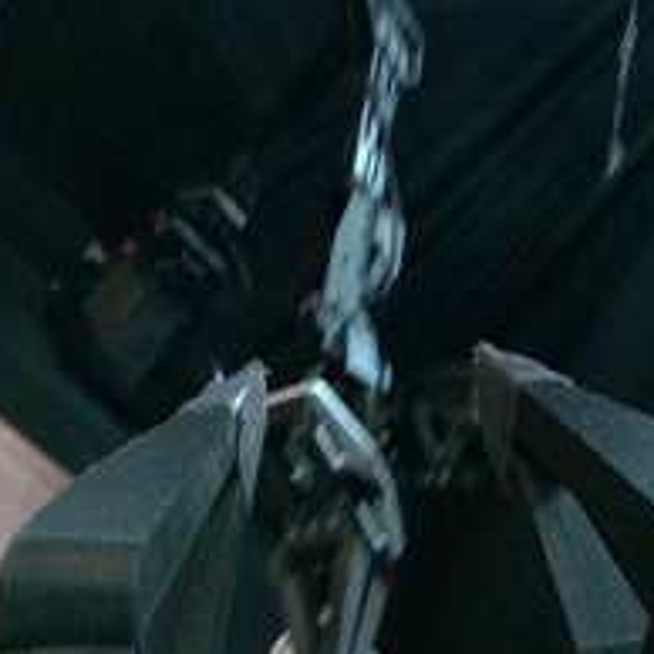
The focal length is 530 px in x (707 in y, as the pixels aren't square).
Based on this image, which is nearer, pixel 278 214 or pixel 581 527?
pixel 581 527

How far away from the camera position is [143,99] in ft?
2.52

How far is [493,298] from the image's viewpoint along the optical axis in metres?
0.89

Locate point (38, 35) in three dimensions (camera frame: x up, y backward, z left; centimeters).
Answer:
(29.8, -72.4, 39.2)

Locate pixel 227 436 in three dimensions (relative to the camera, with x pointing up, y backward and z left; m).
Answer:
(-0.017, -0.110, 0.020)

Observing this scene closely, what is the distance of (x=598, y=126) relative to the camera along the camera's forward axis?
2.781 feet

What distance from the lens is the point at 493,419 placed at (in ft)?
0.43

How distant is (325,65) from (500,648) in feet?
1.95

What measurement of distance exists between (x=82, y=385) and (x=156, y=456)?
523 millimetres

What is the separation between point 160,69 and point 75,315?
0.32 meters

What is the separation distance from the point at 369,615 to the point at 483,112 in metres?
0.67

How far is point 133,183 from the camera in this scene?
794 mm

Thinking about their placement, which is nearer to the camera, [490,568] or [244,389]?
[244,389]

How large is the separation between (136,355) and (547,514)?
548 mm

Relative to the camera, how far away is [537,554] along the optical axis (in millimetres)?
113

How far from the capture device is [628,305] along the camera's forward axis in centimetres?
75.8

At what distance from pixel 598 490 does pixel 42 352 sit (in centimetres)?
56.6

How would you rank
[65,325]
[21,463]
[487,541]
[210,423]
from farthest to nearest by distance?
[487,541], [65,325], [21,463], [210,423]

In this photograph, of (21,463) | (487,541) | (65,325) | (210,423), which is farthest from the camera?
(487,541)

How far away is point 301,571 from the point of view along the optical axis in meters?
0.32

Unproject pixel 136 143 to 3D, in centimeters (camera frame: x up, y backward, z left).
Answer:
(20.2, -78.0, 27.9)

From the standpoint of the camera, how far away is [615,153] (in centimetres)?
84.1

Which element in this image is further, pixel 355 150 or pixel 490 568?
pixel 490 568
